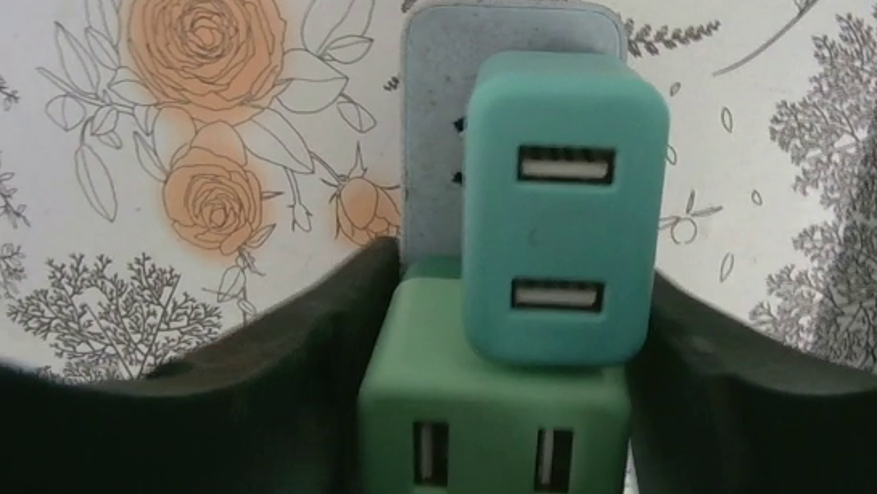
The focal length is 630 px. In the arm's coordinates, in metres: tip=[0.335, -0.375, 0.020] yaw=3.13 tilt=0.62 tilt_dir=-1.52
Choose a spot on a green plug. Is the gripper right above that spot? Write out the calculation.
Green plug: pixel (494, 422)
Where the gripper would land: (501, 252)
Offset right in the picture ≈ 0.002 m
Offset up in the picture ≈ -0.001 m
Picture right, in the arm's axes = (cos(yaw), sin(yaw)) = (cos(3.13), sin(3.13)) = (-1.000, 0.012)
Picture up, in the arm's axes = (-sin(yaw), cos(yaw)) = (-0.012, -1.000)
Move = offset right × picture right + offset up × picture up = 0.002 × (-1.000, 0.012) + (-0.001) × (-0.012, -1.000) = (-0.002, 0.001) m
Target = tip + move = (0.335, -0.375) + (-0.002, 0.001) = (0.333, -0.374) m
Distance to move = √((-0.002)² + 0.001²) = 0.002 m
Lined up (within 0.02 m)? 0.002 < 0.02, so yes
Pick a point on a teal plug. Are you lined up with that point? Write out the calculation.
Teal plug: pixel (567, 229)
Where the gripper would land: (501, 252)
Offset right in the picture ≈ 0.012 m
Offset up in the picture ≈ 0.028 m
Picture right, in the arm's axes = (cos(yaw), sin(yaw)) = (cos(3.13), sin(3.13)) = (-1.000, 0.012)
Picture up, in the arm's axes = (-sin(yaw), cos(yaw)) = (-0.012, -1.000)
Move = offset right × picture right + offset up × picture up = 0.012 × (-1.000, 0.012) + 0.028 × (-0.012, -1.000) = (-0.012, -0.028) m
Target = tip + move = (0.335, -0.375) + (-0.012, -0.028) = (0.323, -0.403) m
Distance to move = √((-0.012)² + (-0.028)²) = 0.030 m
Lined up (within 0.02 m)? 0.030 ≥ 0.02, so no
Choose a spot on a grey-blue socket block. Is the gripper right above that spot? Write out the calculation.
Grey-blue socket block: pixel (454, 92)
Where the gripper would land: (501, 252)
Offset right in the picture ≈ -0.008 m
Offset up in the picture ≈ 0.040 m
Picture right, in the arm's axes = (cos(yaw), sin(yaw)) = (cos(3.13), sin(3.13)) = (-1.000, 0.012)
Picture up, in the arm's axes = (-sin(yaw), cos(yaw)) = (-0.012, -1.000)
Move = offset right × picture right + offset up × picture up = -0.008 × (-1.000, 0.012) + 0.040 × (-0.012, -1.000) = (0.008, -0.040) m
Target = tip + move = (0.335, -0.375) + (0.008, -0.040) = (0.343, -0.415) m
Distance to move = √(0.008² + (-0.040)²) = 0.041 m
Lined up (within 0.02 m)? 0.041 ≥ 0.02, so no
